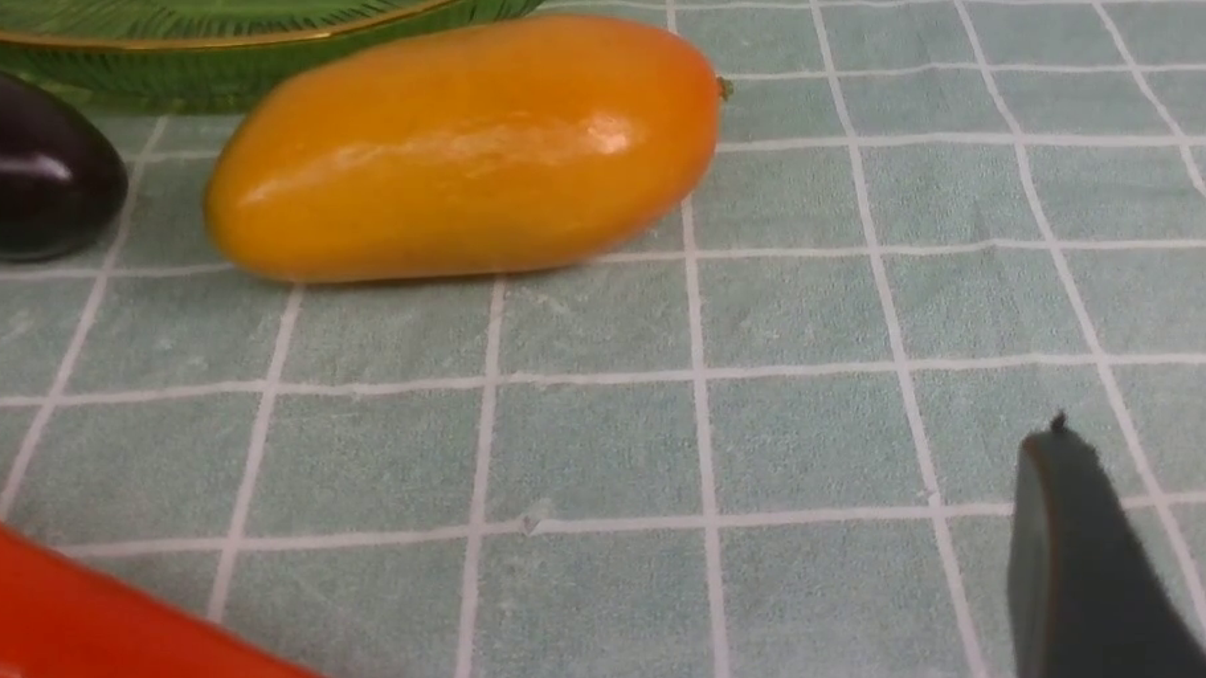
Can I get the width of the mango in inches? -> 2.3in
Could you tell me how long the mango is in the real world in inches? -> 4.4in
From this vantage point, how far off is the mango in inches? -> 10.2in
